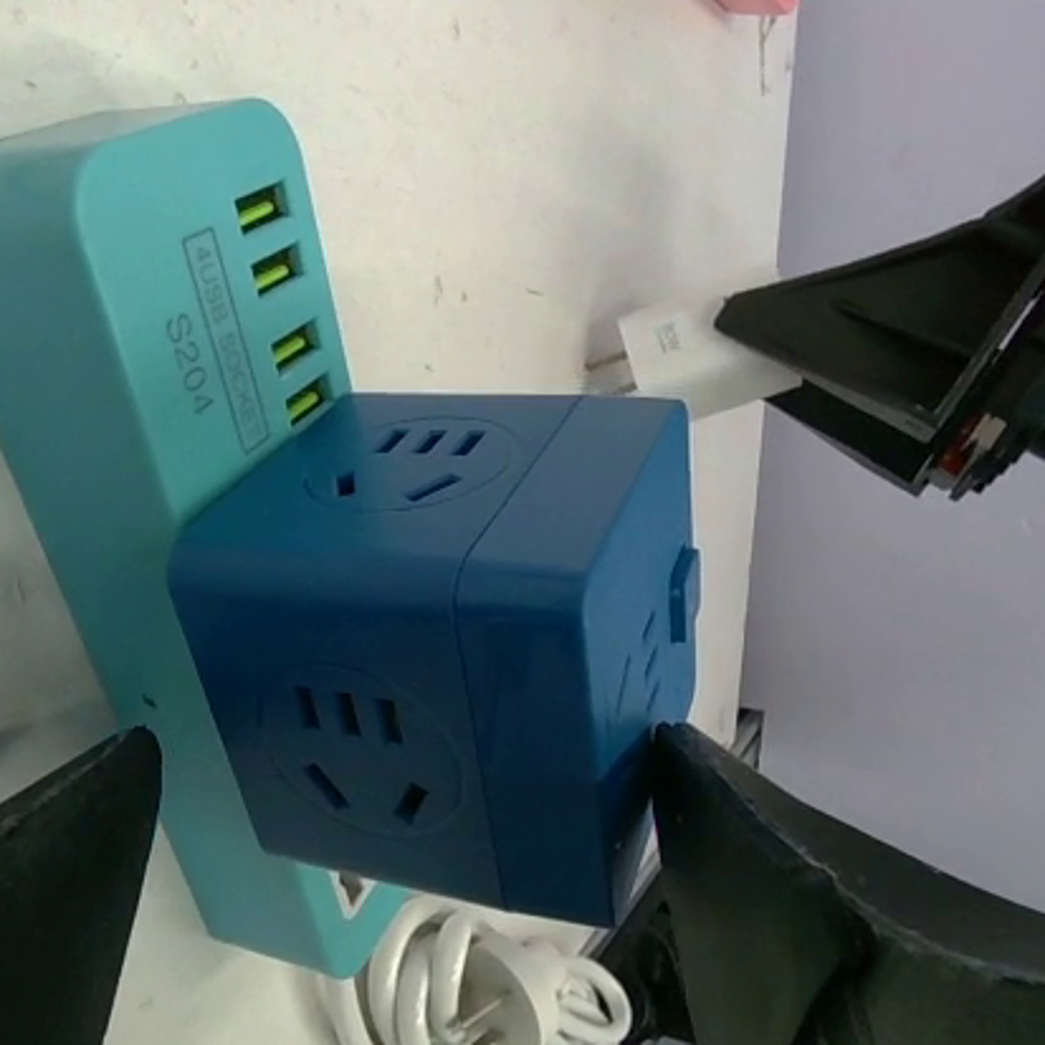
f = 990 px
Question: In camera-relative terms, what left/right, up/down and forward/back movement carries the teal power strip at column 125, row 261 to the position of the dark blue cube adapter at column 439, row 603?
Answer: Right 4.0 centimeters, down 4.3 centimeters and back 0.9 centimeters.

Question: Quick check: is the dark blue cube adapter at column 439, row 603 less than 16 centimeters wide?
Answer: Yes.

